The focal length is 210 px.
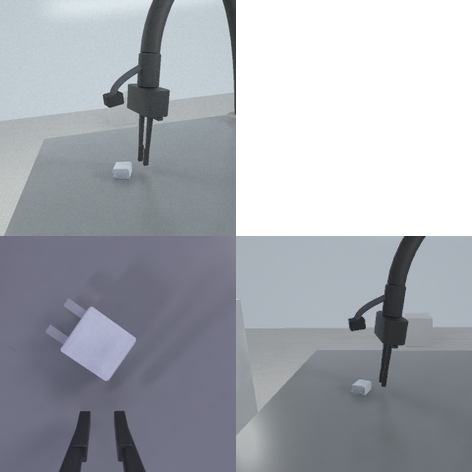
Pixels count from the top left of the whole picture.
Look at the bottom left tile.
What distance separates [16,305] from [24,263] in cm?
3.1

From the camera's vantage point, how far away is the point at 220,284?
0.561 feet

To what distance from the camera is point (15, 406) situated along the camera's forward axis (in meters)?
0.156

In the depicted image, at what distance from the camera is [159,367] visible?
0.170 m

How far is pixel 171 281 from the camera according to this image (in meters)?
0.165

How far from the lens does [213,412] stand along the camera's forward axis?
0.594 feet

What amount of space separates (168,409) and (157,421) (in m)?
0.014

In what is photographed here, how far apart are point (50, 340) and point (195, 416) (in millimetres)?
135

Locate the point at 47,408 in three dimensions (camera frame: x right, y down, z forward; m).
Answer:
(-0.055, 0.042, 0.160)

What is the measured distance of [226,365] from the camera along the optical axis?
0.586 ft

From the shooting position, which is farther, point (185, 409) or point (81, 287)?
point (185, 409)

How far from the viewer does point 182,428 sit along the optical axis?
0.178 metres

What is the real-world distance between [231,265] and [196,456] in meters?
0.162

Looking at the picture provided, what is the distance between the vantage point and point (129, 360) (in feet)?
0.544

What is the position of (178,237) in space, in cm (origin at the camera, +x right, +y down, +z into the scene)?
(4.6, -8.9, 16.2)
